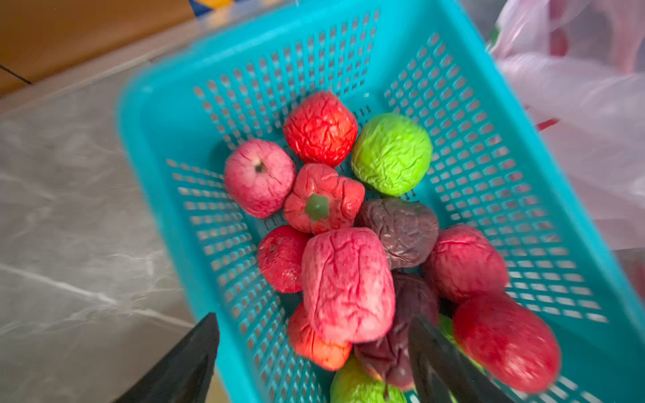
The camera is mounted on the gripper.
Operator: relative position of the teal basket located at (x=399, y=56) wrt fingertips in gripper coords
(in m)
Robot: right 0.085, up 0.105, forward 0.203
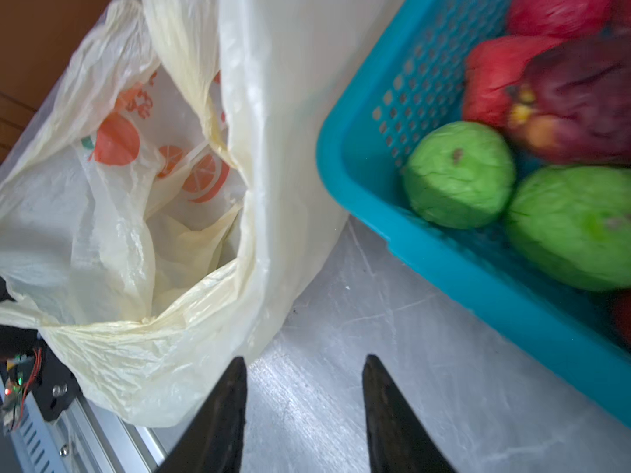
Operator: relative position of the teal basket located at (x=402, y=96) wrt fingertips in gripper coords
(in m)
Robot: right 0.055, up 0.064, forward 0.119
